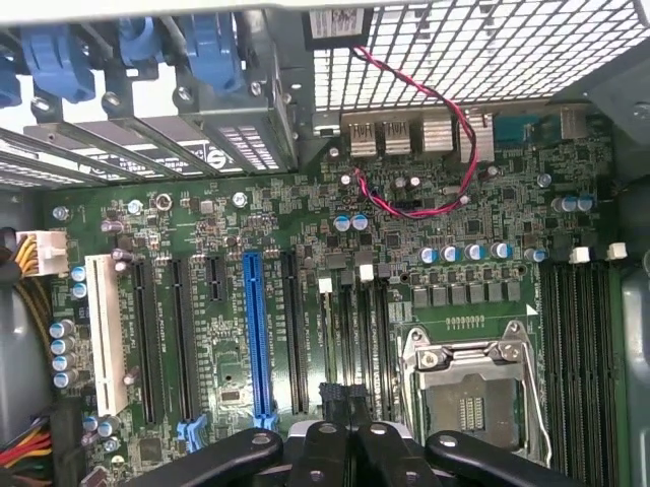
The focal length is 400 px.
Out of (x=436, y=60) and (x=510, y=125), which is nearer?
(x=436, y=60)

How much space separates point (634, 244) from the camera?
0.217 meters

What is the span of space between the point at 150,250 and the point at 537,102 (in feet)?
0.705

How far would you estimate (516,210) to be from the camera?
225mm

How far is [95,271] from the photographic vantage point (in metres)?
0.210

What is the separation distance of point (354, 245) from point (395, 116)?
0.071m

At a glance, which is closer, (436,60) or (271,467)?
(271,467)

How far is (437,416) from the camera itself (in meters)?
0.224

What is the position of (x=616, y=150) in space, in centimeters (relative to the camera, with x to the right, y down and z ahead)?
(16.5, -5.5, 22.3)

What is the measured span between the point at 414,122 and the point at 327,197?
0.199 ft

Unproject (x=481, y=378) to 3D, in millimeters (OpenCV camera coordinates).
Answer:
(89, 73, 223)

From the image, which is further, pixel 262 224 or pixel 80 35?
pixel 262 224

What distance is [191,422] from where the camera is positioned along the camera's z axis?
0.215 metres

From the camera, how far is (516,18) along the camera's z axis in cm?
11.2

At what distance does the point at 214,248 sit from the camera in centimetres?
22.3

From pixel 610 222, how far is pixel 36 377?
1.087ft

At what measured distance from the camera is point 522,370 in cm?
21.9

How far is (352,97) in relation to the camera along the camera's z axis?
16.9 cm

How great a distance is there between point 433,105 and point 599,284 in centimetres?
14.0

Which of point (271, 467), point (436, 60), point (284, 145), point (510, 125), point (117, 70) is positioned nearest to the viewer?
point (271, 467)

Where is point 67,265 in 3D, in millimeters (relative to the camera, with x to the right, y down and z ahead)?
(-143, 10, 221)

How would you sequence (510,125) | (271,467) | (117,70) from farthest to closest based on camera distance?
(510,125)
(117,70)
(271,467)

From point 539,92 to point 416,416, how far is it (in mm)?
178
